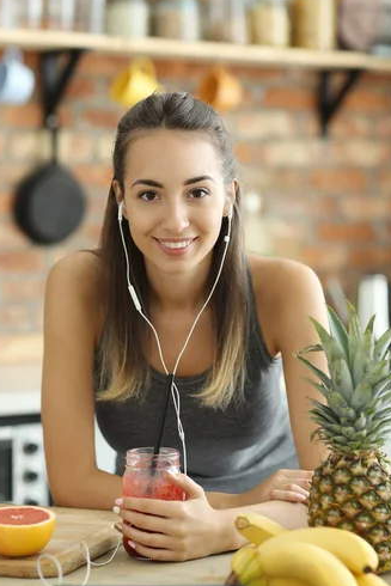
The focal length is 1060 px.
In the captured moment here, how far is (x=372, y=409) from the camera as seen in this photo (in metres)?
1.29

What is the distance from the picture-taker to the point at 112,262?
1.99 m

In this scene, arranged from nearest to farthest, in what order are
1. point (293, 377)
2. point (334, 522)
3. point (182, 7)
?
1. point (334, 522)
2. point (293, 377)
3. point (182, 7)

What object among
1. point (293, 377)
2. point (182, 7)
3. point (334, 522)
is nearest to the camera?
point (334, 522)

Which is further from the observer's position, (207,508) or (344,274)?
(344,274)

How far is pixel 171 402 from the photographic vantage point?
1.97 metres

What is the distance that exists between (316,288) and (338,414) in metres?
0.71

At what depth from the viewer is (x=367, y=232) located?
3.87 m

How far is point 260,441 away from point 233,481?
10 cm

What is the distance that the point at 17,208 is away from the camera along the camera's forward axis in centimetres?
328

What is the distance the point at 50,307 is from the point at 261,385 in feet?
1.39

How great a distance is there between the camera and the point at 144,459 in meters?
1.41

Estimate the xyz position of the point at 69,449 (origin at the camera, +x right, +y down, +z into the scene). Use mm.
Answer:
(-218, 271, 1837)

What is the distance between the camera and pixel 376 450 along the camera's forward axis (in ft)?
4.31

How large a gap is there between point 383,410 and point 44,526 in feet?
1.49

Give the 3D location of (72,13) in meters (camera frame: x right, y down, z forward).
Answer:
(-0.36, -0.82, 3.12)

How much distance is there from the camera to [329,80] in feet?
12.2

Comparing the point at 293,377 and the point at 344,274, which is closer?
the point at 293,377

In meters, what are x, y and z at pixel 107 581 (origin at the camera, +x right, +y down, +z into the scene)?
(-0.11, 0.36, 1.30)

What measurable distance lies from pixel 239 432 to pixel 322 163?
195 centimetres

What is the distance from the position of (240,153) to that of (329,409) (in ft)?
7.91

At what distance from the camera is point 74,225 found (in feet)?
10.9

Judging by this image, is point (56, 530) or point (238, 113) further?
point (238, 113)
